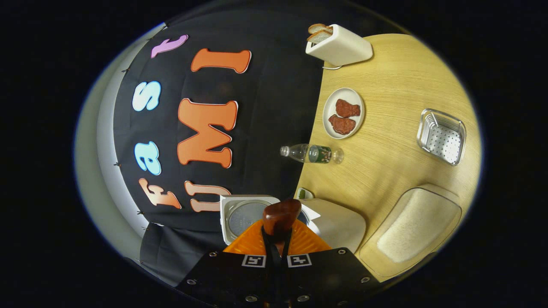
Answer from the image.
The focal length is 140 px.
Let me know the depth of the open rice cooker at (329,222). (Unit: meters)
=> Roughly 0.239 m.
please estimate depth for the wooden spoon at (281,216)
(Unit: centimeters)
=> The wooden spoon at (281,216) sits about 9.6 cm away.
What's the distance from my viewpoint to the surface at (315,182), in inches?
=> 23.5 in from the camera.
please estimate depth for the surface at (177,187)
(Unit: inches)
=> Somewhere near 27.3 in.
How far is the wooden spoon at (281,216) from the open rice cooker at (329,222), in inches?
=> My estimate is 8.1 in.
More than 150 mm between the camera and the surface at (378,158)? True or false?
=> True.
